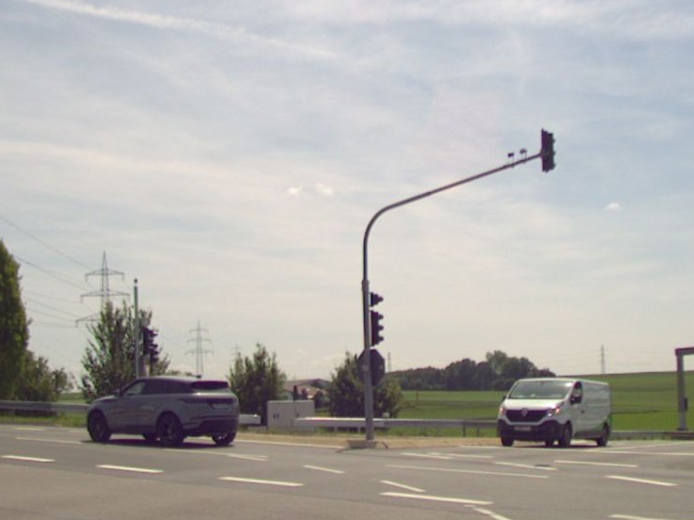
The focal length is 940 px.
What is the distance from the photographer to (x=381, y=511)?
10241 mm

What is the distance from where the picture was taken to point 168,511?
10.0 meters

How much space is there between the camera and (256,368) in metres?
59.1

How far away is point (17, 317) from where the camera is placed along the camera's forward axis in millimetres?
46834

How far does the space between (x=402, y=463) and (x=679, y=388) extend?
5224cm

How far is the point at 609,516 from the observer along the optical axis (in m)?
10.1

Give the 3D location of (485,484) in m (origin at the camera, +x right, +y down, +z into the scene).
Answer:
(2.01, 3.19, 13.57)

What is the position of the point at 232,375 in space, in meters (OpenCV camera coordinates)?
(-7.20, 7.03, 58.40)

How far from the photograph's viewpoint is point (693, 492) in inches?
512

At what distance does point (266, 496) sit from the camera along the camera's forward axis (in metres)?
11.7

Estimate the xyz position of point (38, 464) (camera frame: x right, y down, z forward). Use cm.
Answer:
(-564, 361, 1661)

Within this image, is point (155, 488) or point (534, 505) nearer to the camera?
point (534, 505)

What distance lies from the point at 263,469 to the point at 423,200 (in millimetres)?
8684

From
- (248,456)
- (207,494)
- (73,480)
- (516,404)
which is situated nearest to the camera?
(207,494)

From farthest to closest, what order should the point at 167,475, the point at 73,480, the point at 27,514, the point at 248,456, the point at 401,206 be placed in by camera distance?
the point at 401,206 > the point at 248,456 > the point at 167,475 > the point at 73,480 > the point at 27,514

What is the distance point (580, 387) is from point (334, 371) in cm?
2799

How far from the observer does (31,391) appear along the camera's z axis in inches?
2740

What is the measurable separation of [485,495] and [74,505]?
5262mm

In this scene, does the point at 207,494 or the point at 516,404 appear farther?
the point at 516,404

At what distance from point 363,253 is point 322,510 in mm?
13385

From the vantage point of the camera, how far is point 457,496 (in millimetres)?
11896

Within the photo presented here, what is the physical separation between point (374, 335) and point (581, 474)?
789cm

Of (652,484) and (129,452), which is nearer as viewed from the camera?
(652,484)
